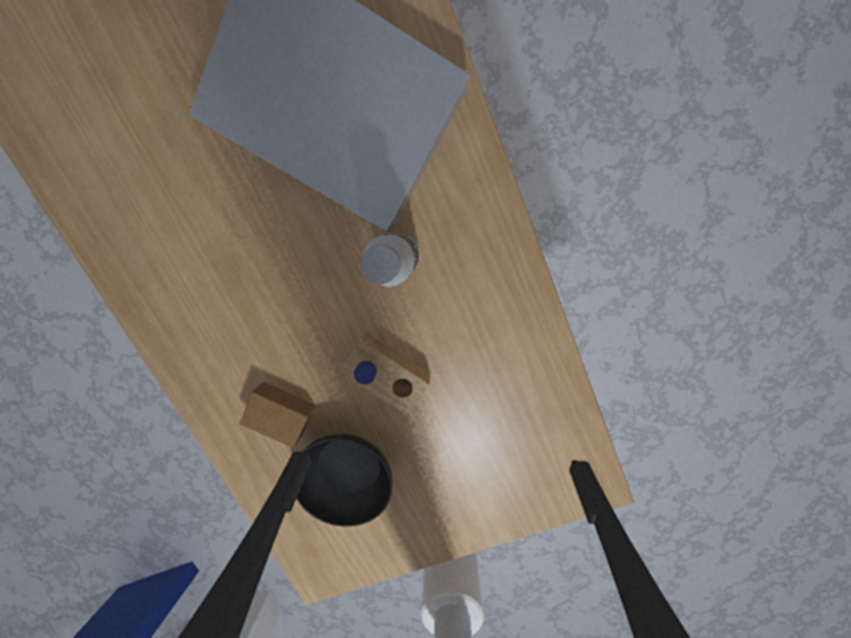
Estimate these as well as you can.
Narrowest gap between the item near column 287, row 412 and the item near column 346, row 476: 1.1 cm
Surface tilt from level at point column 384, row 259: 0°
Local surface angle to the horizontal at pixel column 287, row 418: 1°
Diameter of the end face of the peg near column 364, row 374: 2.4 cm
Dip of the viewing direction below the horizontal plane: 76°
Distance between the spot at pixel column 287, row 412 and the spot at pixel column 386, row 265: 25.3 cm
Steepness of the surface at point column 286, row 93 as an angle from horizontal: 0°
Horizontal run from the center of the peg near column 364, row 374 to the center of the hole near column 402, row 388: 4.6 cm
